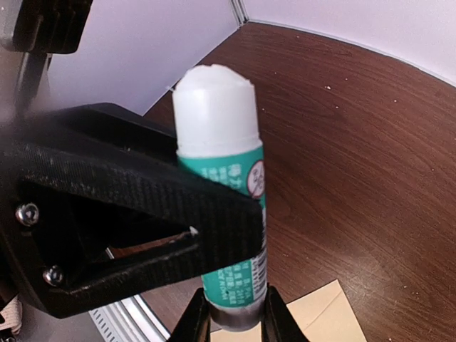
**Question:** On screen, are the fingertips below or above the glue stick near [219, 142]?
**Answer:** In the camera image, the fingertips are below the glue stick near [219, 142].

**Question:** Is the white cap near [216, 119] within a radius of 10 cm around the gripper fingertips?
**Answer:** Yes

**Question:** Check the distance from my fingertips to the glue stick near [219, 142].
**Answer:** Around 71 mm, I'd say.

